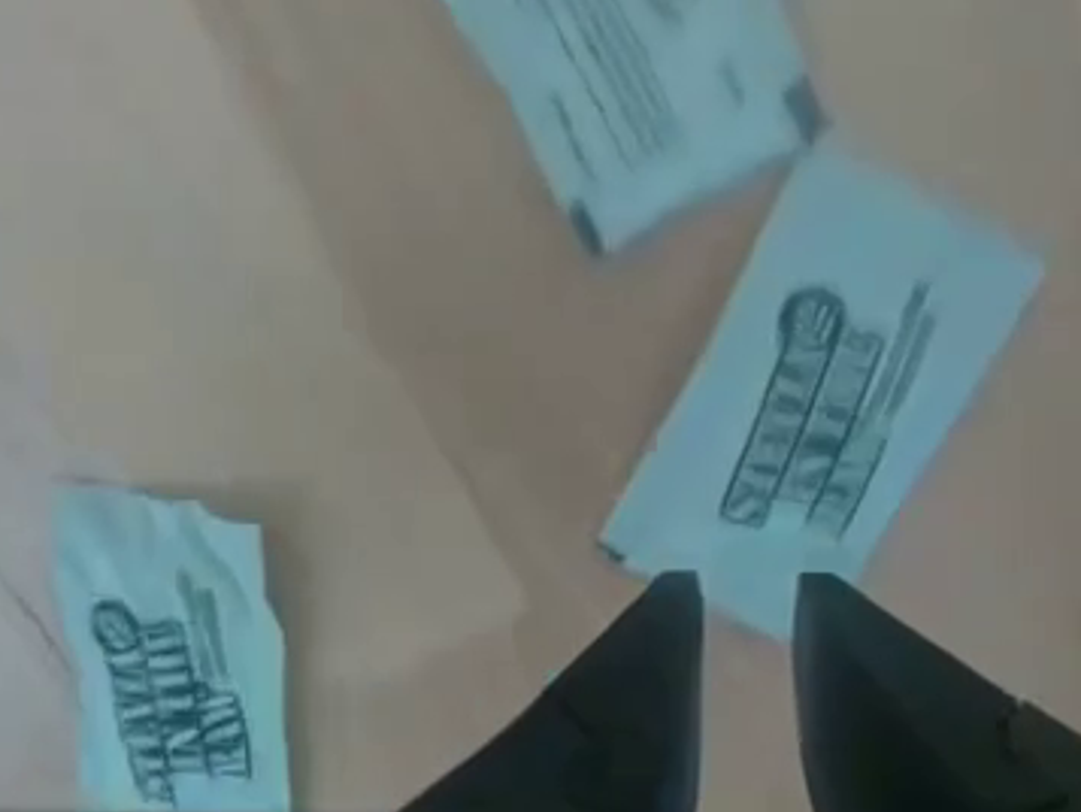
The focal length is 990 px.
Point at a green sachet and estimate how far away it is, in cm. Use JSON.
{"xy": [174, 665], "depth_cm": 13.9}
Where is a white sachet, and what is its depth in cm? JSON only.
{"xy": [834, 401], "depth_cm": 12.6}
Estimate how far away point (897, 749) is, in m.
0.071
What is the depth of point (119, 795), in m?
0.145
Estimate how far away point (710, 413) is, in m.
0.127
